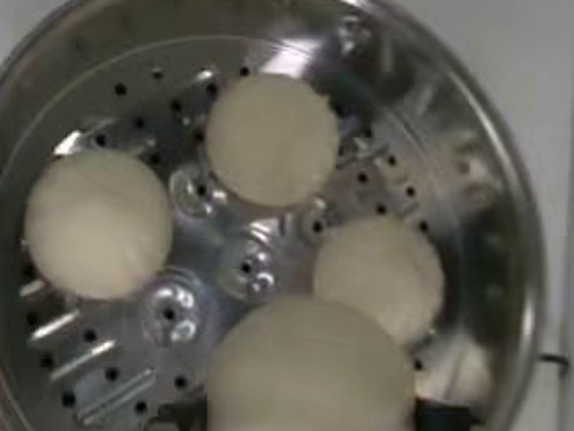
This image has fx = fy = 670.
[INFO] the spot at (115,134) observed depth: 37.8 cm.
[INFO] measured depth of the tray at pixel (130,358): 34.9 cm.
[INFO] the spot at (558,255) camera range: 62.1 cm.
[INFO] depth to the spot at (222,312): 36.9 cm.
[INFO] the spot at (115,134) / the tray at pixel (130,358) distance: 12.4 cm.
